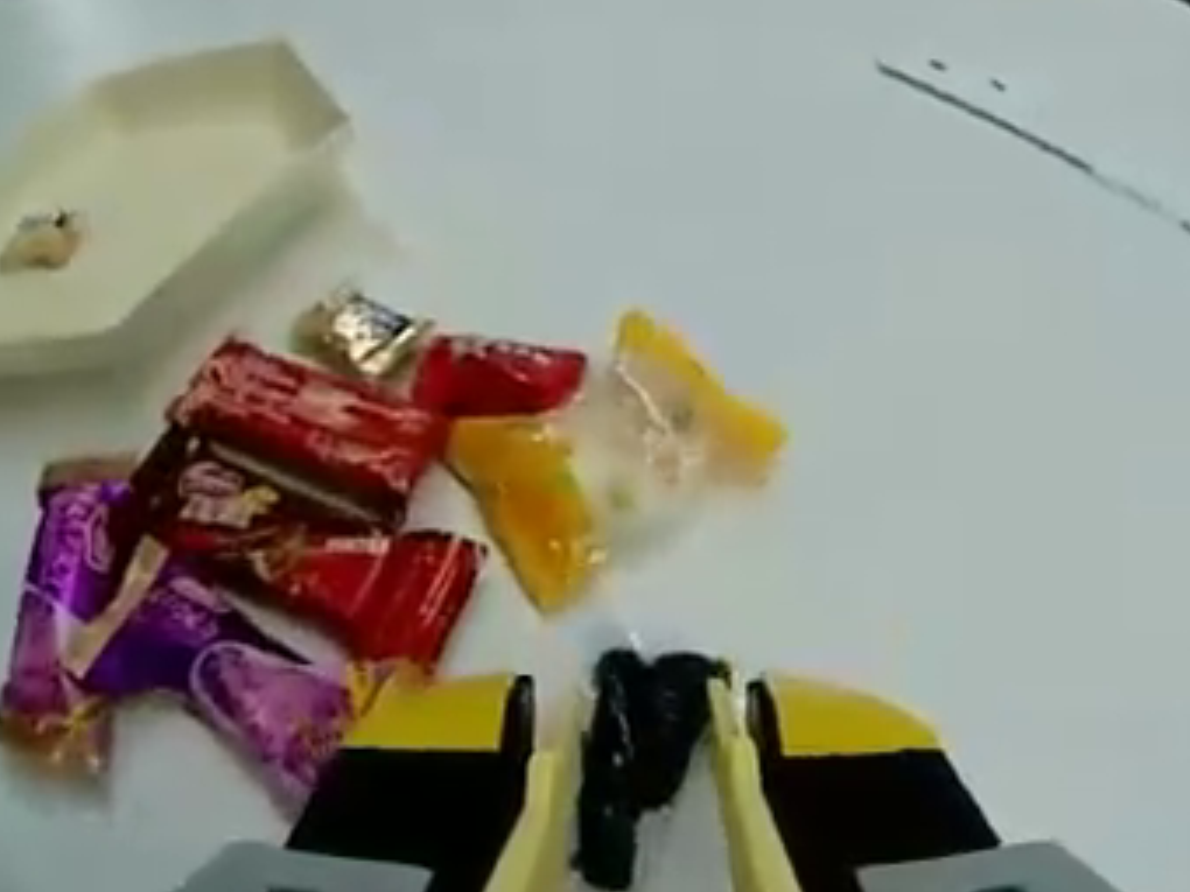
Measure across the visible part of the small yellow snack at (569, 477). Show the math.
True size ≈ 6.8 cm
Endpoints: (486, 531), (719, 381)
Size in pixels = sqrt((719 - 486)^2 + (531 - 381)^2) = 277 px
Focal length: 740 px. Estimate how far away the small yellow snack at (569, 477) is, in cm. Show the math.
Depth = focal length * true size / size in pixels = 740 * 6.8 / 277 = 18.2 cm
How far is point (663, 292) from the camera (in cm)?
22.9
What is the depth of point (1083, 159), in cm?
31.0
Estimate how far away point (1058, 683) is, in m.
0.141
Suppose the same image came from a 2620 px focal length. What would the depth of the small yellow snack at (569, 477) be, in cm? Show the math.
Depth = focal length * true size / size in pixels = 2620 * 6.8 / 277 = 64.3 cm
